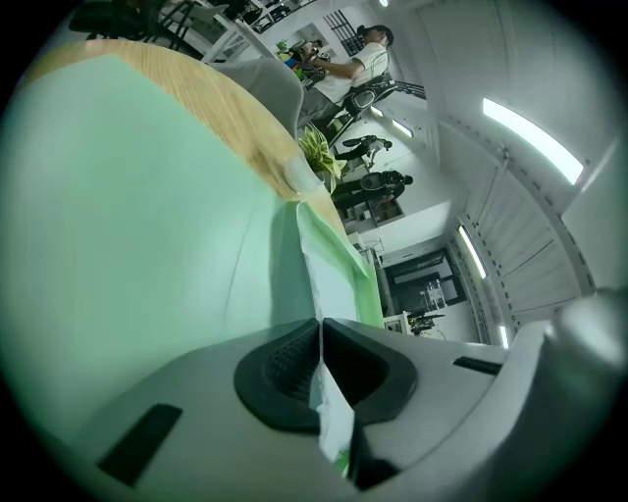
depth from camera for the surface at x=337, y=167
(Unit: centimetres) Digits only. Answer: 18.6
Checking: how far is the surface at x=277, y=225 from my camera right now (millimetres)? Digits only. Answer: 149
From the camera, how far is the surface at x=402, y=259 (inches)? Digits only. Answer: 179.6
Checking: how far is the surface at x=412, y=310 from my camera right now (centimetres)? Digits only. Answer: 394.2
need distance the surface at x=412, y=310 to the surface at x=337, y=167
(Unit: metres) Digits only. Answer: 5.222
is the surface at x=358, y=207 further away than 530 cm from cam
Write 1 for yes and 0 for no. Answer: 0
